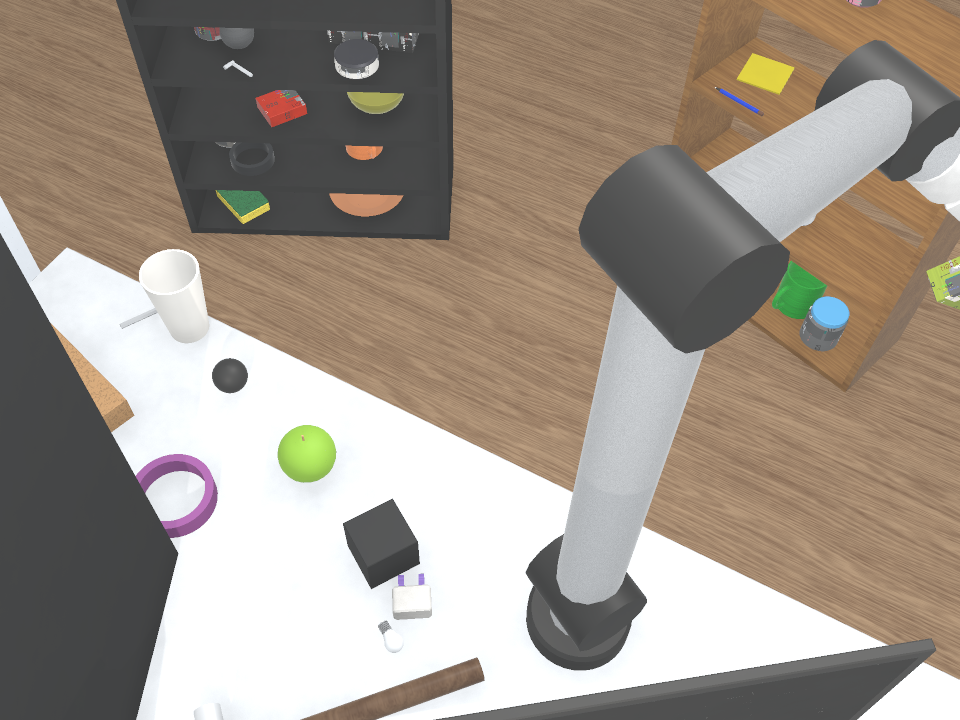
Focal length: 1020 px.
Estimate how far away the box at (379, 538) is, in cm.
112.2
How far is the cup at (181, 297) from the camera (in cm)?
127.8
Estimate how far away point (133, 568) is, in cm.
99.4
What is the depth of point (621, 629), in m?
1.03
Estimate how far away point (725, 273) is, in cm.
54.9
